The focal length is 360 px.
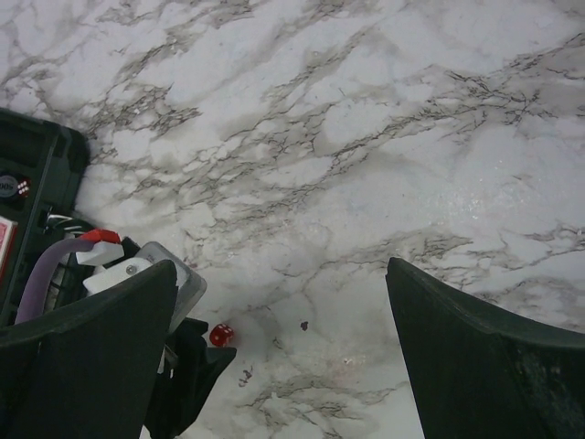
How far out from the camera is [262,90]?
0.38m

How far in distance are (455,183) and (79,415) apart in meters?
0.31

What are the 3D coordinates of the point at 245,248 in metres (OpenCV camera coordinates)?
(-0.052, 0.027, 0.373)

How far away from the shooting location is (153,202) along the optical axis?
0.41 m

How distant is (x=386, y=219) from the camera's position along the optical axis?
1.087 ft

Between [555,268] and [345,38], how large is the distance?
11.14 inches

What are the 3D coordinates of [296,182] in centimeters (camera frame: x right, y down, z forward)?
(0.1, -4.0, 36.2)

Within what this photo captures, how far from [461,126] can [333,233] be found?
0.492 ft

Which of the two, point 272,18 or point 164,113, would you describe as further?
point 164,113

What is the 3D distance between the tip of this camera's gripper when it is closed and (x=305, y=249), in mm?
205

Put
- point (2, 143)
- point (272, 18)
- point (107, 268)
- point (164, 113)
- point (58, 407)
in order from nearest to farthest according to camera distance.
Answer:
1. point (58, 407)
2. point (107, 268)
3. point (272, 18)
4. point (164, 113)
5. point (2, 143)

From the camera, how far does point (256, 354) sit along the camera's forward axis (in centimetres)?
36.1

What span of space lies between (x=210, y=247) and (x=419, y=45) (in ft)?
0.95

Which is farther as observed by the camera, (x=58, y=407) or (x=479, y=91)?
(x=479, y=91)

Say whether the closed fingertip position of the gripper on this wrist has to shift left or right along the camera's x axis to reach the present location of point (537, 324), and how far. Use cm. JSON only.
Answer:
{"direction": "right", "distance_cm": 6.0}

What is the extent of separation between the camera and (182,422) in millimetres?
265

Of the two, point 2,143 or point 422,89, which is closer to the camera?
point 422,89

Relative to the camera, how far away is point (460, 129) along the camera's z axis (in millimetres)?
318

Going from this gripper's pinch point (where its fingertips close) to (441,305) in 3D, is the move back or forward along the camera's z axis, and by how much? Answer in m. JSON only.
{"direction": "back", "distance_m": 0.056}

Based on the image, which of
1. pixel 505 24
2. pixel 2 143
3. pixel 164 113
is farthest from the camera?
pixel 2 143

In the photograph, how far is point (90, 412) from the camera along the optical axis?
0.09m

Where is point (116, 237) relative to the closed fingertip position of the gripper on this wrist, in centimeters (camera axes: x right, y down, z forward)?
(-9.9, -1.1, 6.1)

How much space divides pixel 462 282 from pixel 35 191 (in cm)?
45.6

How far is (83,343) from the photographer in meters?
0.08

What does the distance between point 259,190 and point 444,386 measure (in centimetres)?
30.2

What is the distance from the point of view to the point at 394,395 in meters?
0.32

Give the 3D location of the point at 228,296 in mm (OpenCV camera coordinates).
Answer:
(-70, 78, 375)
